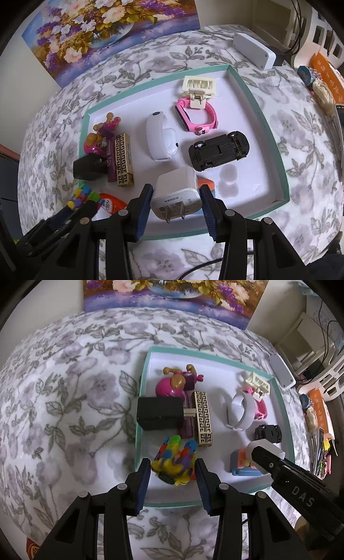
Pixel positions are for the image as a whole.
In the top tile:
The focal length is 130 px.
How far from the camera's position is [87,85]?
325mm

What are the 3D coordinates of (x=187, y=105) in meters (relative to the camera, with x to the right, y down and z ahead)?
(0.023, -0.052, 0.200)

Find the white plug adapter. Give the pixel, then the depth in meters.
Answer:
(175,195), 0.086 meters

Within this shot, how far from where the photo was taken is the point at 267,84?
0.640 ft

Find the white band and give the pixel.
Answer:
(160, 138)

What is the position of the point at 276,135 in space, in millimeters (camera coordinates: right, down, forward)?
(159, -11, 160)

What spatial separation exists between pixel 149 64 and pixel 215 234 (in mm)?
332

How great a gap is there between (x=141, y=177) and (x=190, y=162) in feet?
0.233

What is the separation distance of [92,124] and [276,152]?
319 mm

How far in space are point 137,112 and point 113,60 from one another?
0.861ft

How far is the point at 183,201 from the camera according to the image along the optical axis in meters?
0.087

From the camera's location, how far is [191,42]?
28.8cm

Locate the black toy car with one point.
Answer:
(219, 151)

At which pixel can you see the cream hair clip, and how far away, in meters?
(199, 90), 0.168 meters

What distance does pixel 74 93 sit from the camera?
33.7cm

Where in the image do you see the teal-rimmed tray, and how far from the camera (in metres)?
(257, 105), 0.156 metres

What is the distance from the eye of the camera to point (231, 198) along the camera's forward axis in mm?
144

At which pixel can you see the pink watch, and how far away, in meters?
[197,117], 0.196 meters

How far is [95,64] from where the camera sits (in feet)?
1.209

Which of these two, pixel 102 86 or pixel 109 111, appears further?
pixel 102 86

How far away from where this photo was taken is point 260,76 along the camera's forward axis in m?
0.206

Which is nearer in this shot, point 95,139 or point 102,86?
point 95,139

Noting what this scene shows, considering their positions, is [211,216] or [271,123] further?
[271,123]
